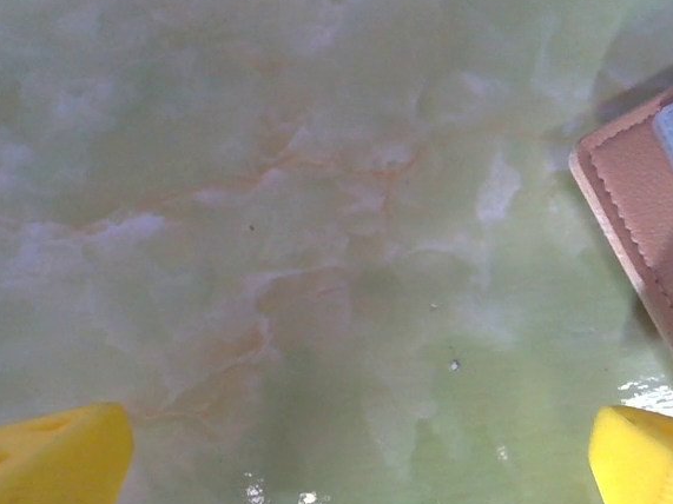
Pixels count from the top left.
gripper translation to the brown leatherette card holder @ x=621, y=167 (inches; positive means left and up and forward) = -2.1, 1.7, 0.9
